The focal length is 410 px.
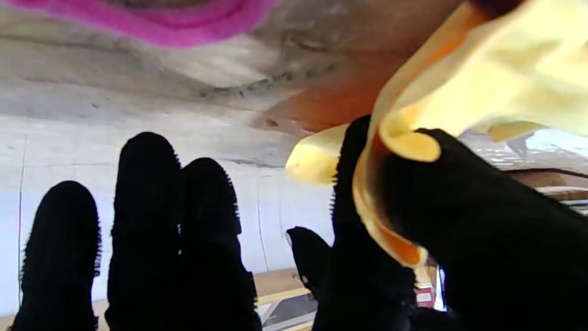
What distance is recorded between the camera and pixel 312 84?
12.9cm

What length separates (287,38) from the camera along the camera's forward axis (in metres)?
0.10

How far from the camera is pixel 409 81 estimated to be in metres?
0.08

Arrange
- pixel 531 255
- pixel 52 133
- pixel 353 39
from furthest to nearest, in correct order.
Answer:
pixel 52 133 → pixel 353 39 → pixel 531 255

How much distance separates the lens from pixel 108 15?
0.08 m

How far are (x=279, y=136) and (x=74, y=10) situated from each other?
0.12 meters

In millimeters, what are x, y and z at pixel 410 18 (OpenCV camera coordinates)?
(24, -30, 90)

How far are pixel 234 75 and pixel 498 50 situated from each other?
0.217 ft

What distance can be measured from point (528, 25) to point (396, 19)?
0.081 feet

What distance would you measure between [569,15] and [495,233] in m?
0.04

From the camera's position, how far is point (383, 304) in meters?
0.11

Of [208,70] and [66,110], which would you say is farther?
[66,110]

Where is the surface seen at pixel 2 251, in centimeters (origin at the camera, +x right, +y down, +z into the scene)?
(-26.8, 8.0, 34.1)

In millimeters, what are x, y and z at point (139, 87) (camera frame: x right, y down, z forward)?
(-47, -24, 121)

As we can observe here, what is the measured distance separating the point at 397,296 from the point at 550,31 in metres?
0.07

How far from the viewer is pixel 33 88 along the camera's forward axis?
4.49 inches

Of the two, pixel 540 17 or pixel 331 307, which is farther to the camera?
pixel 331 307

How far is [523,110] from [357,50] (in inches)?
1.62

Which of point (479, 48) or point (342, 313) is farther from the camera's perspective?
point (342, 313)

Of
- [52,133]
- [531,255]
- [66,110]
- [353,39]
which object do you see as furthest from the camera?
[52,133]

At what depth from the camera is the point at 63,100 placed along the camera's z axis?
12.6 centimetres

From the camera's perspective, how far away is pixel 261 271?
0.63m

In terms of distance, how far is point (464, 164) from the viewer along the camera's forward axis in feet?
0.24
